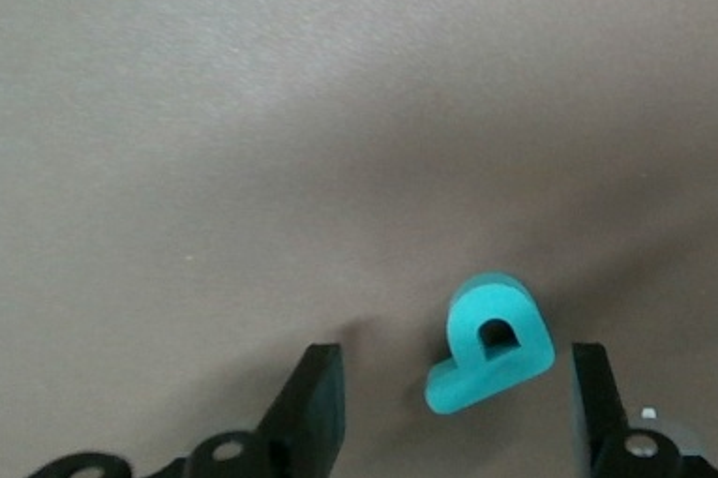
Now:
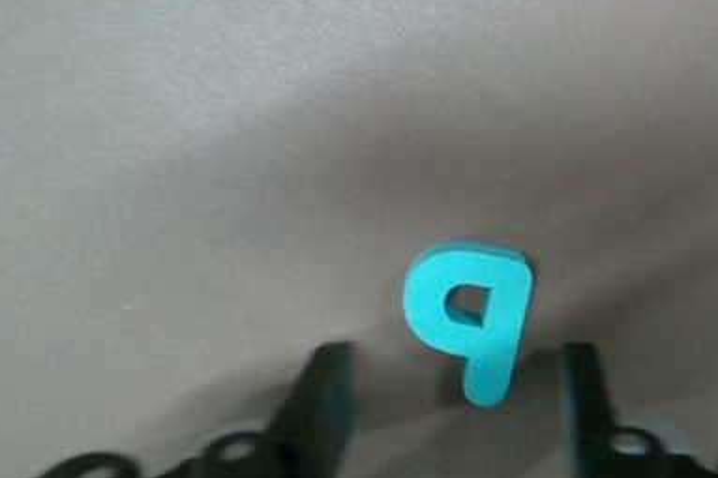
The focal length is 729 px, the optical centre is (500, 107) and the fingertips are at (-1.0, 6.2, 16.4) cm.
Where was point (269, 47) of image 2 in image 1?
[314, 22]
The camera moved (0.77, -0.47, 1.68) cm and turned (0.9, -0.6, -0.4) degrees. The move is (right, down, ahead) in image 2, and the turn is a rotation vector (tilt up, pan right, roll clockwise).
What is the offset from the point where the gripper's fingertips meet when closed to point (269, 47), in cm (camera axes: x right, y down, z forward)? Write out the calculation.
Same point in image 1: (314, 22)
Lens distortion: small
Without the rotation = (314, 22) rotated by (-0.9, 0.6, 0.4) degrees = (323, 33)
Disparity in x = 323 - 269 = 54 px
Pixels from centre = 323 - 500 = -177 px
Depth = (focal length * move right - pixels from centre * move ahead) / disparity = (729 * 0.77 - (-177) * 1.68) / 54 = (561.33 - (-297.36)) / 54 = 858.69 / 54 = 15.9 cm
Right of the camera = (x - centre x) * depth / focal length = (269 - 500) * 15.9 / 729 = -5.0 cm
Down from the camera = (y - centre y) * depth / focal length = (47 - 107) * 15.9 / 729 = -1.3 cm
Offset = (right, down, depth) - fingertips = (-5.0, -1.3, 15.9) - (-1.0, 6.2, 16.4) = (-4.0, -7.5, -0.5) cm
Between the fingers? no
